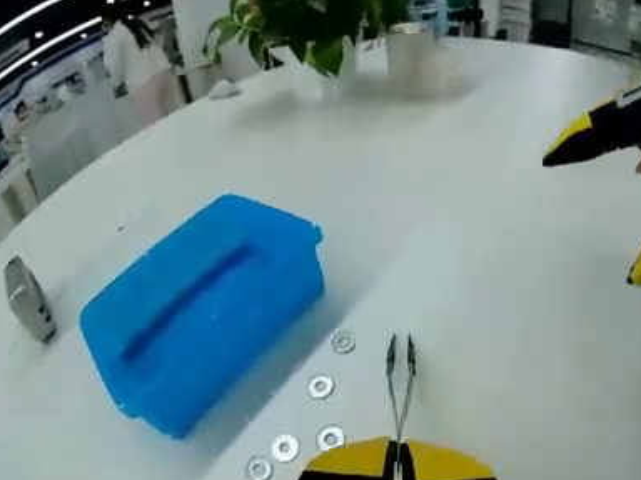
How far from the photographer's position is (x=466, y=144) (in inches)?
16.35

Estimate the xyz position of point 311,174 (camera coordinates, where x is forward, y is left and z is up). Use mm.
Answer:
(423, 13, 80)

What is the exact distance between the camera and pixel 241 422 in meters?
0.194

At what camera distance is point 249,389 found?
212mm

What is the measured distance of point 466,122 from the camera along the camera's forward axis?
1.555ft

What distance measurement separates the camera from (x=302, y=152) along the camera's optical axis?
48.0cm

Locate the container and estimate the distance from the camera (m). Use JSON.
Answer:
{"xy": [199, 310], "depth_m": 0.272}

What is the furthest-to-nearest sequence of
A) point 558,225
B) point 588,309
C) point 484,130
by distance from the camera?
1. point 484,130
2. point 558,225
3. point 588,309

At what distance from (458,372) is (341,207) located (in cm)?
20.7

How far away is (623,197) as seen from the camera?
26.8cm

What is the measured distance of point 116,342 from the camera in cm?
24.1

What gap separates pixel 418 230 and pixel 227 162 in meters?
0.335

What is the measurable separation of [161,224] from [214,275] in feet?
0.568

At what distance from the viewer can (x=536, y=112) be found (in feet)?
1.570

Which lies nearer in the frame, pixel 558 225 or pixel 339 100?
pixel 558 225

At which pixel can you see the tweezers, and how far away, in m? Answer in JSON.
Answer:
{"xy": [391, 362], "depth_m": 0.202}

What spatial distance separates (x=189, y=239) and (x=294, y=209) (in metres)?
0.123

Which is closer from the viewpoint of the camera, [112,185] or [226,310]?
[226,310]

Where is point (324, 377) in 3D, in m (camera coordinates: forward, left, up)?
(0.207, 0.000, -0.085)
